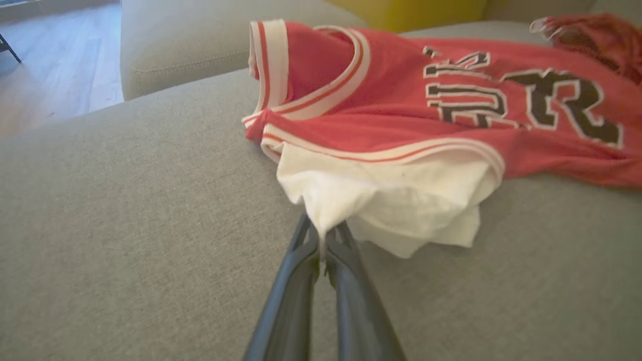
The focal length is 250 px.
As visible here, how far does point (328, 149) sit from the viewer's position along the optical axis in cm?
15.7

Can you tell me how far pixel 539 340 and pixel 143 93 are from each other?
1.896ft

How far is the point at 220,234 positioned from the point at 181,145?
0.097m

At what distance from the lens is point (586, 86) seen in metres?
0.191

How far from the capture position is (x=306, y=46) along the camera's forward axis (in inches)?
6.65

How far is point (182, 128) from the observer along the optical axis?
21.1cm

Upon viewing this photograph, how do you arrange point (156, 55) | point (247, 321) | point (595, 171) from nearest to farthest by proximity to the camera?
1. point (247, 321)
2. point (595, 171)
3. point (156, 55)

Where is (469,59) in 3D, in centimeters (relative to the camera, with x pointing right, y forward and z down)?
(13.2, 21.4, -11.8)

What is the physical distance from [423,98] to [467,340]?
16.4 cm

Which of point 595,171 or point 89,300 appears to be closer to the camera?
point 89,300

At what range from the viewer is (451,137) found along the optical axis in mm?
154

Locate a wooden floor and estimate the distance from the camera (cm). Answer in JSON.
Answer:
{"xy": [50, 75], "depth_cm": 121.4}

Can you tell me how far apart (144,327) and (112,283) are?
0.033 meters

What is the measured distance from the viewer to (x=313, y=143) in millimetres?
155

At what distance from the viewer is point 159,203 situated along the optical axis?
15.4cm

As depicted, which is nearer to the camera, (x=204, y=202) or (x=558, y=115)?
(x=204, y=202)

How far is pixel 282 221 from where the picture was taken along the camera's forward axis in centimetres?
14.5

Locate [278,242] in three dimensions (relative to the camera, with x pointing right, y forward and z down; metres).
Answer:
(-0.024, 0.136, 0.029)
